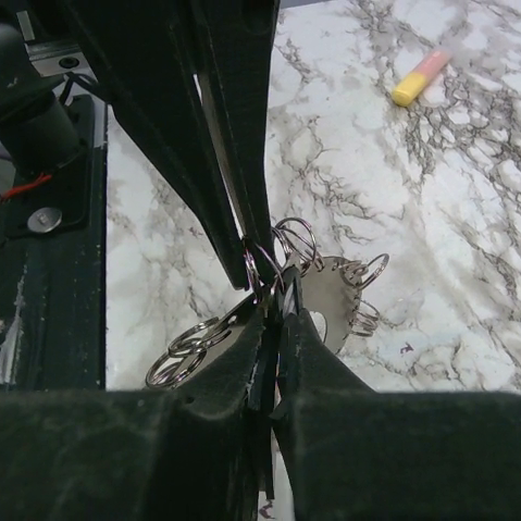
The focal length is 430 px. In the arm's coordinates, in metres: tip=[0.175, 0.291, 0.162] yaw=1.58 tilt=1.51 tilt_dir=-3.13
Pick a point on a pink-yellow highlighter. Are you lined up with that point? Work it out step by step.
Pink-yellow highlighter: at (416, 81)
Spot straight below the gripper: (287, 318)
Error right in the picture ~ 0.121 m
Error up in the picture ~ 0.346 m
Picture right, in the arm's axes = (cos(yaw), sin(yaw)) = (cos(1.58), sin(1.58)) = (-0.009, 1.000)
Picture up, in the arm's axes = (-sin(yaw), cos(yaw)) = (-1.000, -0.009)
Move = error right * picture right + error up * picture up = 0.121 * (-0.009, 1.000) + 0.346 * (-1.000, -0.009) = (-0.347, 0.118) m
Goal = tip + move = (0.175, 0.291) + (-0.347, 0.118) = (-0.172, 0.409) m
Distance to move = sqrt((-0.347)**2 + 0.118**2) = 0.367 m
Lined up (within 0.02 m)? 0.367 >= 0.02, so no
